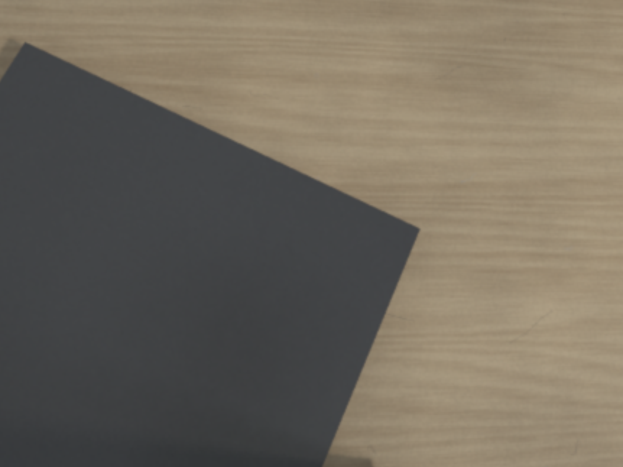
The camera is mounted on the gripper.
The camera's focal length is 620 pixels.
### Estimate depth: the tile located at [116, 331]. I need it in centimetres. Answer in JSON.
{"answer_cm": 14.1}

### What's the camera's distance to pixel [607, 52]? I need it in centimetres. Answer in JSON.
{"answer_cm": 17.2}

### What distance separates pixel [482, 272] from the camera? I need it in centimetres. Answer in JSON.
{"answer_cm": 15.7}

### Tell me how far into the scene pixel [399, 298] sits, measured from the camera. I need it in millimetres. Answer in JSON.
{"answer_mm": 153}

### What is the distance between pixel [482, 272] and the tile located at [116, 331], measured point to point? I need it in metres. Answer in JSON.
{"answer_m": 0.088}

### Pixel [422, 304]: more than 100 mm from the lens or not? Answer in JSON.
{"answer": true}

